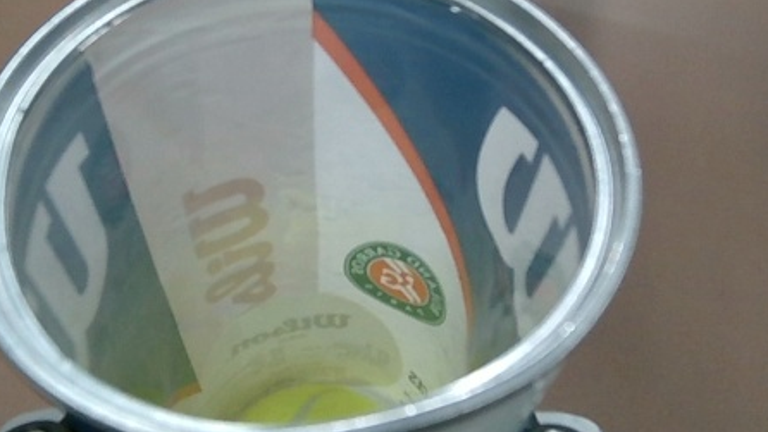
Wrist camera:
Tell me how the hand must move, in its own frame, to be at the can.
Left 0.5cm, then up 3.8cm, then forward 2.1cm.
